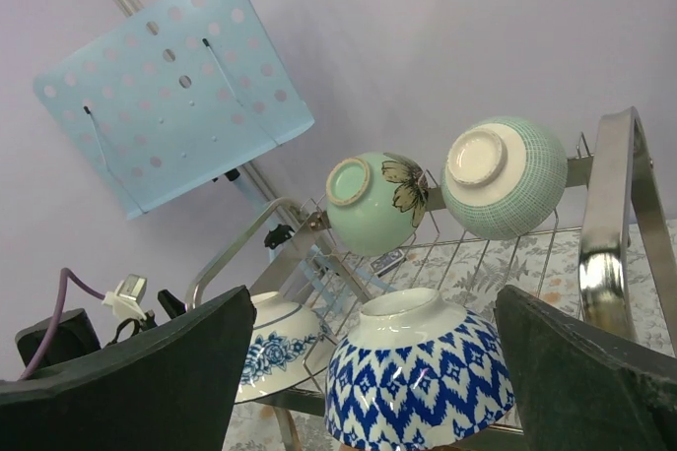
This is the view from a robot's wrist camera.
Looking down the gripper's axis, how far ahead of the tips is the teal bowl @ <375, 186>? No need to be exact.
23 cm ahead.
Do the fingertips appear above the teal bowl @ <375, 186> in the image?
No.
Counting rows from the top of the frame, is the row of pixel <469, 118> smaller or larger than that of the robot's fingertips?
The row number is smaller for pixel <469, 118>.
